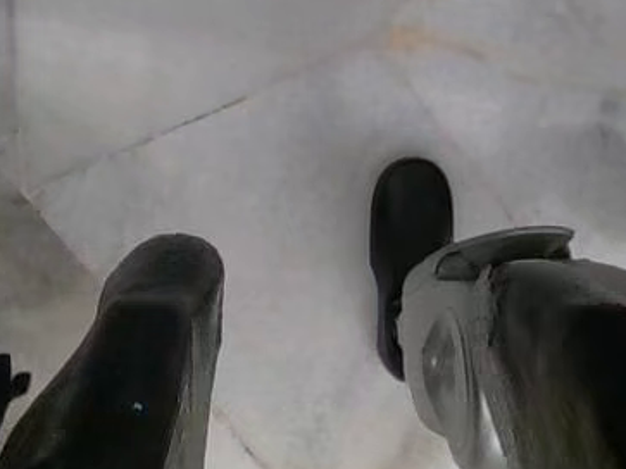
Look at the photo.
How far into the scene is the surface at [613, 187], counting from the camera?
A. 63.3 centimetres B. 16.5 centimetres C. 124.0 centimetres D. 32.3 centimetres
A
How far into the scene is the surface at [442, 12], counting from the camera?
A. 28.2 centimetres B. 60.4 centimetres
B
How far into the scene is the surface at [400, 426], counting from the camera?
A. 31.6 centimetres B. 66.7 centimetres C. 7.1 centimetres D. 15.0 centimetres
B
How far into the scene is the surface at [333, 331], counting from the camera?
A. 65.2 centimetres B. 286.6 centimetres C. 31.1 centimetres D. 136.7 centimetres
A
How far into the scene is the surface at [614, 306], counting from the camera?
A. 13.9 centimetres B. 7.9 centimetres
B
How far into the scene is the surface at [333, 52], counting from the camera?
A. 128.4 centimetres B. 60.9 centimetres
B
